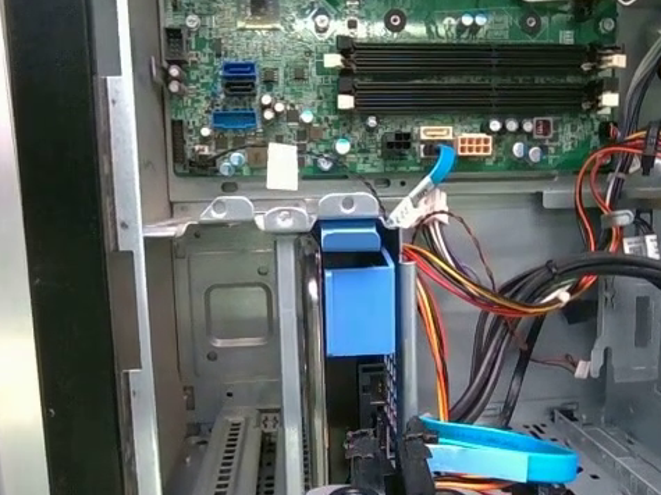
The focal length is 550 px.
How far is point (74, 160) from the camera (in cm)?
13.6
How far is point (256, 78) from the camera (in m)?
0.291
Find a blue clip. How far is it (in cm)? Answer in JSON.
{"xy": [471, 451], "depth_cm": 16.5}
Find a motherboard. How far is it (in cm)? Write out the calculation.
Pixel: (365, 42)
Edges: (164, 47), (615, 47)
Span in pixels = 615 - 164 = 451 px
True span ≈ 24.0 cm
Depth = focal length · true span / span in pixels = 550 · 24.0 / 451 = 29.3 cm
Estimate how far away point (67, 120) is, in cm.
13.5
